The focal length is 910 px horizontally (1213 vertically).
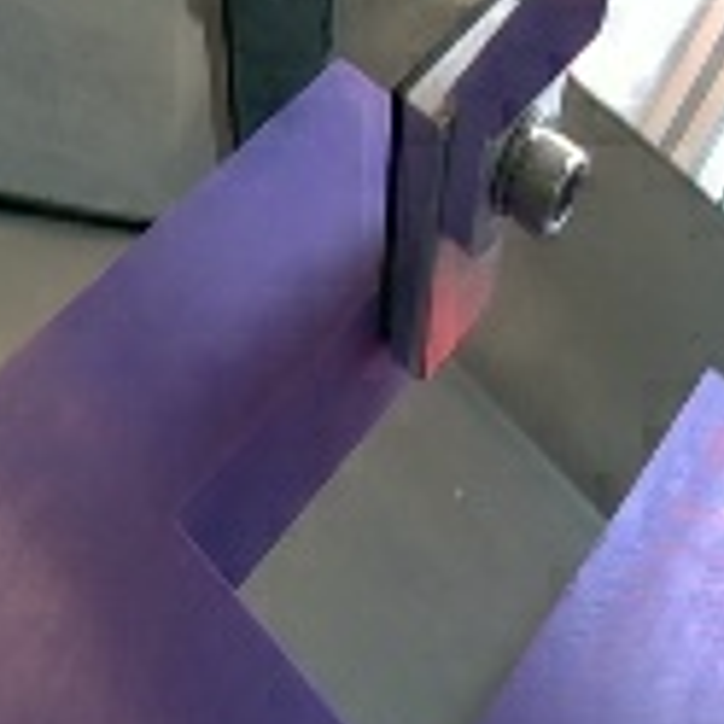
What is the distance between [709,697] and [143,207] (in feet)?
1.007

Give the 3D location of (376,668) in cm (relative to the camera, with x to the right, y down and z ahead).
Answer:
(0.4, 7.0, 27.4)

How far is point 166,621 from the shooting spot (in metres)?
0.153

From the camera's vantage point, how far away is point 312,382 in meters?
0.184

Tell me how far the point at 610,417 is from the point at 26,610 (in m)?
0.439

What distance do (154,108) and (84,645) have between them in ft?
0.980

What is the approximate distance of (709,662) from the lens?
15.7 centimetres

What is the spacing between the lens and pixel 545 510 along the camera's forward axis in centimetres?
48.3

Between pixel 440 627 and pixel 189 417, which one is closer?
pixel 189 417

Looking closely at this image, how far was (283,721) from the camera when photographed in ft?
0.483

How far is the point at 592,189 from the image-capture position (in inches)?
22.15

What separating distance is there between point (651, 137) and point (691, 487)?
1.536ft

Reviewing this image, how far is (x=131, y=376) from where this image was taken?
17.6cm

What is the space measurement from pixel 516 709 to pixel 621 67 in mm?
534

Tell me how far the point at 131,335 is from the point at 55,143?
200 mm

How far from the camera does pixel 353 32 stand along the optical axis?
61.6 cm

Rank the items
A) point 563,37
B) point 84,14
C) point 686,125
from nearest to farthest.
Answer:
1. point 563,37
2. point 84,14
3. point 686,125

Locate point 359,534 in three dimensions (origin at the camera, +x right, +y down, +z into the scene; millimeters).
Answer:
(-1, 47, 330)

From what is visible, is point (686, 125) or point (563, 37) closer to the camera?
point (563, 37)

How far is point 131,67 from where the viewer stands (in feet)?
1.329

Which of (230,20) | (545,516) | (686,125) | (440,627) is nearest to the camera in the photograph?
(230,20)

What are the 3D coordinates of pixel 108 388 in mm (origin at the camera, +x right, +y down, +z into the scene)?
(-49, 4, 174)

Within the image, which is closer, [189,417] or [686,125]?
[189,417]
